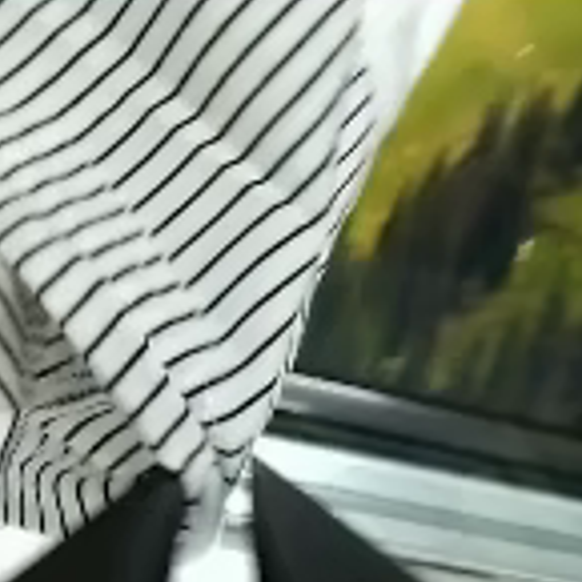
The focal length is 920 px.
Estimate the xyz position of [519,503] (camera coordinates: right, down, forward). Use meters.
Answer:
(0.092, 0.086, 0.377)

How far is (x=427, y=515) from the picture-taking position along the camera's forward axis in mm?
367

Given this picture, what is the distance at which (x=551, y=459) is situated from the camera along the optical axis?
0.379 m

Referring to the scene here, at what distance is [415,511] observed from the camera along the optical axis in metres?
0.365

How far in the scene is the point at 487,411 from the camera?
0.369 meters

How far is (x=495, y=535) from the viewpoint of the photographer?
0.376 m

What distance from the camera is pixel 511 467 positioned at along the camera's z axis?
375 mm

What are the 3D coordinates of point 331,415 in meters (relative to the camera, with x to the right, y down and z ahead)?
(0.015, 0.047, 0.349)

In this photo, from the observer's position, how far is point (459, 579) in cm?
37.3

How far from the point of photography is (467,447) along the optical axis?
368 millimetres

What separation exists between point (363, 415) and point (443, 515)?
5.6cm

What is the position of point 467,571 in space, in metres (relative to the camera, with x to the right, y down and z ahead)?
(0.072, 0.114, 0.374)

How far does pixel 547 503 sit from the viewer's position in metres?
0.380
